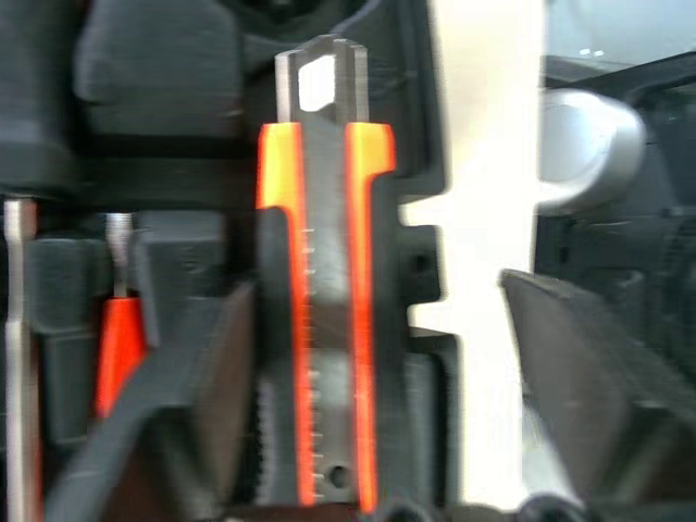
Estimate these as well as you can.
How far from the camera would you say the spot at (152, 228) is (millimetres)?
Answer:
It's 103 millimeters away.
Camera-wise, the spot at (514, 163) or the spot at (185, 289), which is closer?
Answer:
It's the spot at (185, 289).
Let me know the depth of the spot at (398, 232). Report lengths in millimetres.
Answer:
Around 102 millimeters.
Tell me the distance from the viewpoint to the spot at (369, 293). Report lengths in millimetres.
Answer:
Looks like 97 millimeters.
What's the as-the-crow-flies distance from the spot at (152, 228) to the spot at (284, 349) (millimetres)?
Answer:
Roughly 44 millimeters.
